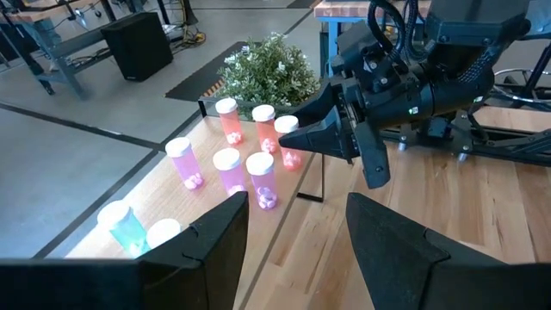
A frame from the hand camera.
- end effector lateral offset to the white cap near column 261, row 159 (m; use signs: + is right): -0.026
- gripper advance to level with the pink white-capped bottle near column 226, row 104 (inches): 10.4
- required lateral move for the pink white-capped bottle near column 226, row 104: left
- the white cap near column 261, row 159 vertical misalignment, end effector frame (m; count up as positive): -0.039
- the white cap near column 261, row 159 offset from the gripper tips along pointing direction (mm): 157
